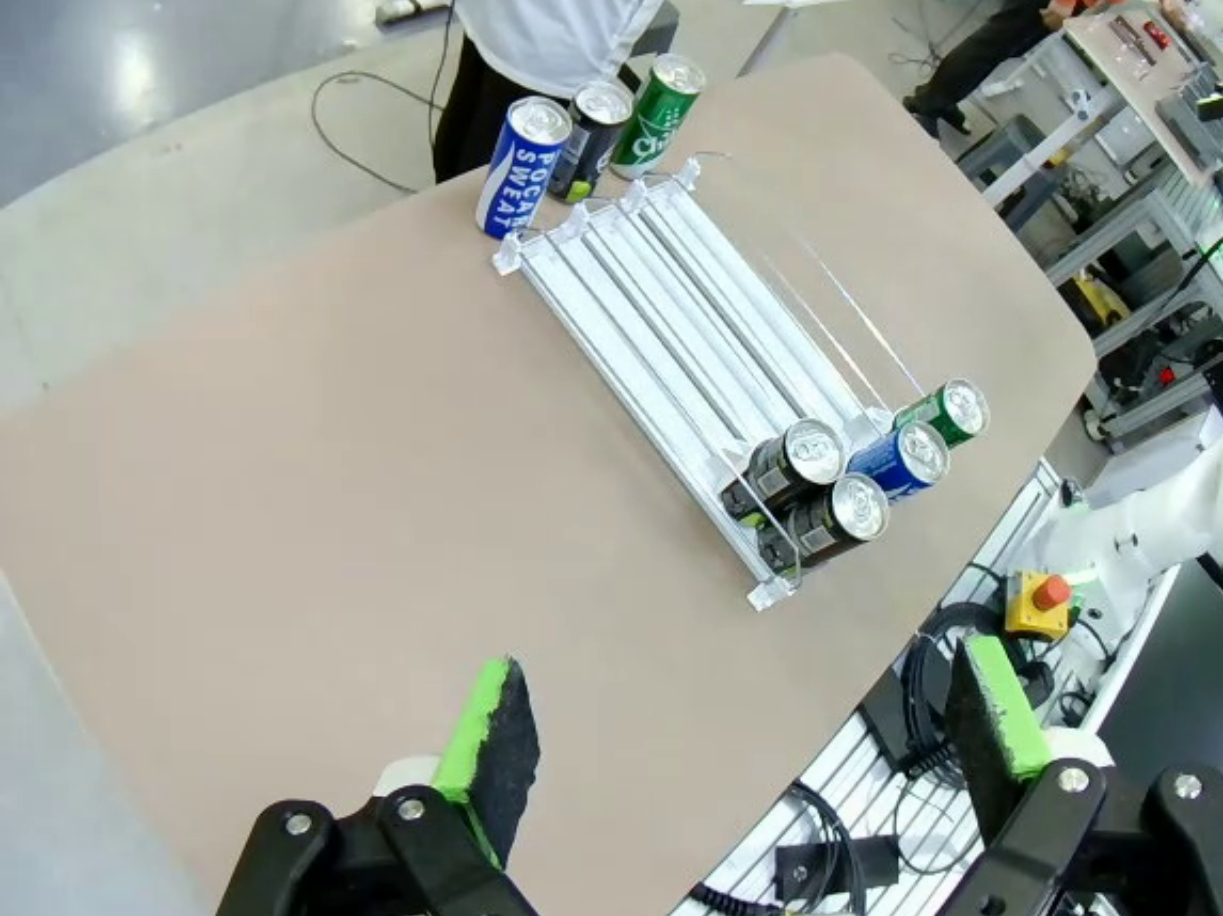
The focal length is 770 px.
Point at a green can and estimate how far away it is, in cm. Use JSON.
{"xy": [955, 411], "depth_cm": 61.3}
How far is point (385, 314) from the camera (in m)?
0.590
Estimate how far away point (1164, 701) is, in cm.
93.3
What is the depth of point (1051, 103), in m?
3.109
